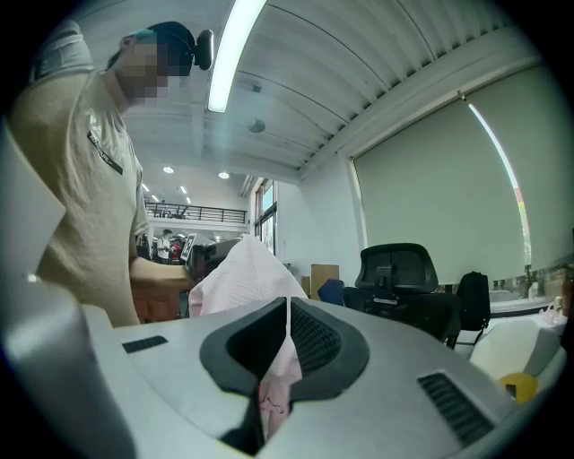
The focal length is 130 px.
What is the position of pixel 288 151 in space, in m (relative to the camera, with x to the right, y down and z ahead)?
(0.010, -1.324, 2.110)

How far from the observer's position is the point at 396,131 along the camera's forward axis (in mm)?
1162

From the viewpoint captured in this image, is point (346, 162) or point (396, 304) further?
point (346, 162)

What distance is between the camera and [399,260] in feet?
1.297

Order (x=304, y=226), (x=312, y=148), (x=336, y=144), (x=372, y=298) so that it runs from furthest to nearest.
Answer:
(x=304, y=226)
(x=312, y=148)
(x=336, y=144)
(x=372, y=298)

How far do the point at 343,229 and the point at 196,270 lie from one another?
1.769 metres

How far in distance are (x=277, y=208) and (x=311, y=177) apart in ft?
4.753

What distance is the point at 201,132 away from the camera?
139.8 centimetres

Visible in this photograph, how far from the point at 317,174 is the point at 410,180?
4.638 feet

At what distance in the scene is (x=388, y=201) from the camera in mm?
1367

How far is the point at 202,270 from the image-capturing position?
23.4cm

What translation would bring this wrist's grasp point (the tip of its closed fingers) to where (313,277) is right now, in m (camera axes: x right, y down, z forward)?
(0.434, 0.748, 2.060)

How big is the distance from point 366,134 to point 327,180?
0.854 meters

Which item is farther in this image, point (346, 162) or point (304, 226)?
point (304, 226)

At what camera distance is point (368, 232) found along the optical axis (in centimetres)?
160.9

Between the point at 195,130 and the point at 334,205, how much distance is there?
2130 mm

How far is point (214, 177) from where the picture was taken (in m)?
5.514

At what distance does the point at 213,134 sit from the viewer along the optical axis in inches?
62.91

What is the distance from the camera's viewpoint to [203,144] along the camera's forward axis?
5.493 ft

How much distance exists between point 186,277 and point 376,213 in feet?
6.090

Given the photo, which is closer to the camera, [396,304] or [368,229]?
[396,304]

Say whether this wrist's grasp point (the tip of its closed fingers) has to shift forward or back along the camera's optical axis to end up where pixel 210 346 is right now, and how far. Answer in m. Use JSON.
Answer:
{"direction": "back", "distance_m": 0.057}

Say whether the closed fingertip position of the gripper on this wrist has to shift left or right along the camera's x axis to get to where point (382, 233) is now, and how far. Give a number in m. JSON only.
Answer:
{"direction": "right", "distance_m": 1.143}

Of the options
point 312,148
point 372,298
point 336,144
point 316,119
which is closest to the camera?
point 372,298

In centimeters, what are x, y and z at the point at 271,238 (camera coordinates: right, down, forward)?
(-55.1, 32.2, 451.5)

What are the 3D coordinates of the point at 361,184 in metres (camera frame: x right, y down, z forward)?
(1.018, -0.621, 1.683)

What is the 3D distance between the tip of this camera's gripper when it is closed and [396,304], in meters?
0.489
